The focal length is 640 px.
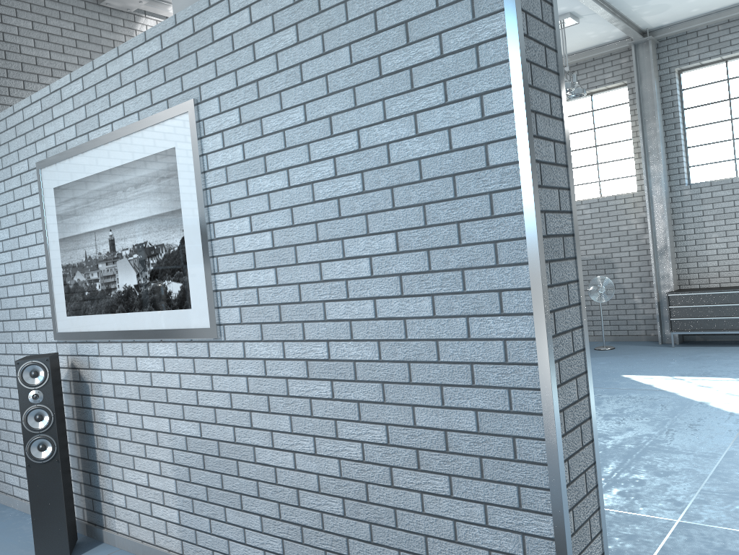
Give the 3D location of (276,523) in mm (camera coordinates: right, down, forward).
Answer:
(-376, 988, 2574)

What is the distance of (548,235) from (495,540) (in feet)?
3.05

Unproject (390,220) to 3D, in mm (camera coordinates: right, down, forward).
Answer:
(70, -186, 2106)

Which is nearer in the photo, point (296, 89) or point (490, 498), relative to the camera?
point (490, 498)

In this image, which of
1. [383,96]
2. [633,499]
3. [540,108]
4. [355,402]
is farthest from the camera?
[633,499]

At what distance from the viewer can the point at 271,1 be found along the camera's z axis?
93.7 inches

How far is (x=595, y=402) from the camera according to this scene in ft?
18.0

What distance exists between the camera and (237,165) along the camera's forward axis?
2.57 metres

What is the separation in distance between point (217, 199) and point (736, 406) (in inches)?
171

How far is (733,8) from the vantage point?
755cm

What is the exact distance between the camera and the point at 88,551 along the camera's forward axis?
3357 mm

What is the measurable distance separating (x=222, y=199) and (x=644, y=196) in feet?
24.0

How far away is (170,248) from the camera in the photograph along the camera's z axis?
2.87 metres

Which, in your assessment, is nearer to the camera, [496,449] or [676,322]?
[496,449]

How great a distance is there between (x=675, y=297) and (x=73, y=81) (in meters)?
7.11

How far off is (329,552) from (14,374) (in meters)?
2.70

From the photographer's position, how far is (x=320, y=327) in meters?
2.34

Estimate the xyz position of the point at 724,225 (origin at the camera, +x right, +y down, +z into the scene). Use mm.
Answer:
(4419, -642, 7958)

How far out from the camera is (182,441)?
2941mm

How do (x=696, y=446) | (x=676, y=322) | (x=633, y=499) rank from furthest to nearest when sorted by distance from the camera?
(x=676, y=322) → (x=696, y=446) → (x=633, y=499)

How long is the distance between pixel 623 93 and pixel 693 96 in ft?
2.94

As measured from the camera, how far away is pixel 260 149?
8.13ft

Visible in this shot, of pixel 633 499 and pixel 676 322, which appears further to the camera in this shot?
pixel 676 322
